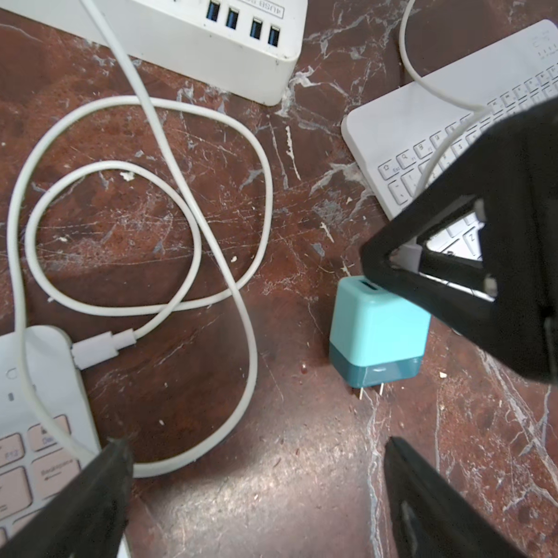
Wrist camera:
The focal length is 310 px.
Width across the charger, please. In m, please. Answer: 0.044 m.
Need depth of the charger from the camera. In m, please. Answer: 0.141 m.
